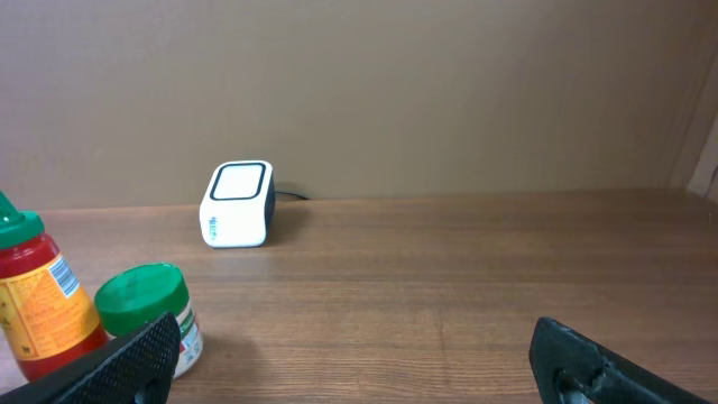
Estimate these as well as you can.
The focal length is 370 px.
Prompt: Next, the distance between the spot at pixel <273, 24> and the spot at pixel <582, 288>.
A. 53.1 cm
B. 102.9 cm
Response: A

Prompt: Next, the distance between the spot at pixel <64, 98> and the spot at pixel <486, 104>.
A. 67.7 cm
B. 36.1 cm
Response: A

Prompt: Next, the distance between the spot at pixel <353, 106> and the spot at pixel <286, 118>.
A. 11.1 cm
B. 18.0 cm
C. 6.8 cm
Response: A

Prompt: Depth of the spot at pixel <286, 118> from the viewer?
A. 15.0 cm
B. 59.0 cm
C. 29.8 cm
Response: B

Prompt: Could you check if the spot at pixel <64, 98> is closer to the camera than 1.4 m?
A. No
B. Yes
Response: B

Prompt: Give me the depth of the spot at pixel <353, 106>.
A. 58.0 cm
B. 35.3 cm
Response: A

